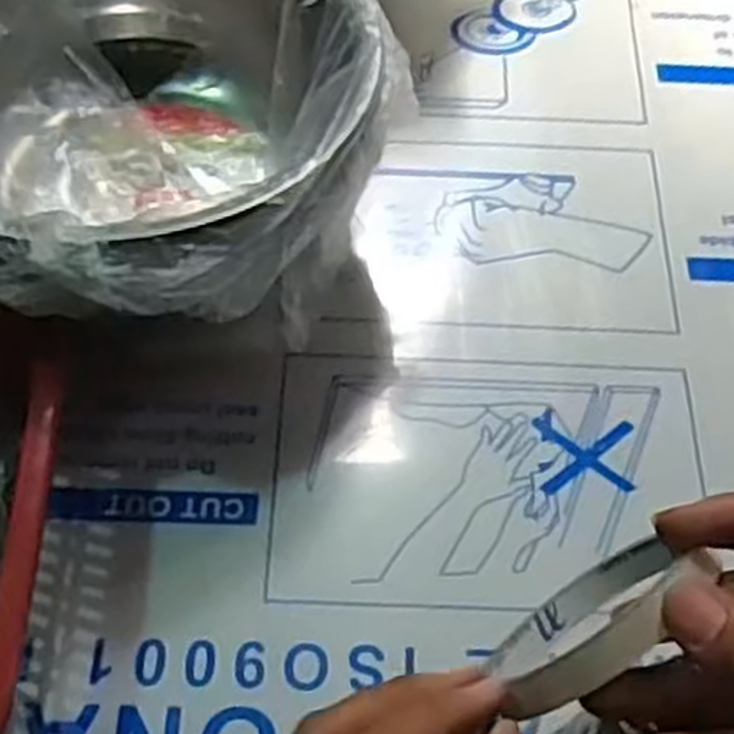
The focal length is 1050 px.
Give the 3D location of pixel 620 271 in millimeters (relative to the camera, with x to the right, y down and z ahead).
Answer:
(165, -62, 682)

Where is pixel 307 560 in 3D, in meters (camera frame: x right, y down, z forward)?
(-0.032, 0.104, 0.568)

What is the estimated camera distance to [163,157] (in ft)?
2.19

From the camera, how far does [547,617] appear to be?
14.39 inches

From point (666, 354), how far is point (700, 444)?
0.06 metres

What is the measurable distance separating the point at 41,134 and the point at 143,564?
10.81 inches

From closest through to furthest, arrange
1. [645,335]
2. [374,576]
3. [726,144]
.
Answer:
[374,576], [645,335], [726,144]

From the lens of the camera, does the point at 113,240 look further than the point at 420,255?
No

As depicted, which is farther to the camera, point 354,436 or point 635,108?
point 635,108

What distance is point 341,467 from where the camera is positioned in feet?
1.96

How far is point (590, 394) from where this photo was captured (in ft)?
2.07

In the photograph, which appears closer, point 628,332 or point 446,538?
point 446,538

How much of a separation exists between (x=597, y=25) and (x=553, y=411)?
340 millimetres

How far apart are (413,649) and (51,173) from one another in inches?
14.00

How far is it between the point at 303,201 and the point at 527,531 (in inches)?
8.56

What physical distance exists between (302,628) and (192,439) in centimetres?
12.9

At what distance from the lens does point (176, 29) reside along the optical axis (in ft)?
2.08

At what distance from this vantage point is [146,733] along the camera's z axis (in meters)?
0.52

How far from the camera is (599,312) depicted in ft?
2.18

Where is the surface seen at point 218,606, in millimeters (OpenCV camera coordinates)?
(-78, 126, 554)

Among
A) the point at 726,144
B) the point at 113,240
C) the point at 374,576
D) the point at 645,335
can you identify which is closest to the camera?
the point at 113,240

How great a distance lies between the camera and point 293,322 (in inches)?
23.81

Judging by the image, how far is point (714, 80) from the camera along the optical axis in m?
0.78
